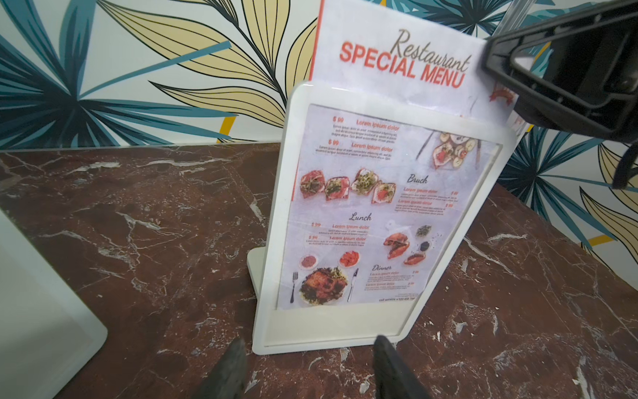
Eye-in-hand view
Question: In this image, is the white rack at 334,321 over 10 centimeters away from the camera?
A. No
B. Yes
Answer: B

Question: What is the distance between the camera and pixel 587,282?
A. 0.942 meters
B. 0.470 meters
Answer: B

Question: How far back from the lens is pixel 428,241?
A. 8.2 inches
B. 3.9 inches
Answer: A

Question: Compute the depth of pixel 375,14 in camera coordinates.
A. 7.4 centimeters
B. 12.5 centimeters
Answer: B

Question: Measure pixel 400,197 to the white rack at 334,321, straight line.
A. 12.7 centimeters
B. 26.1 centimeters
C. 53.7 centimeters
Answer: A

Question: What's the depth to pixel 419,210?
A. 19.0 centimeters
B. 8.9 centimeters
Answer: A

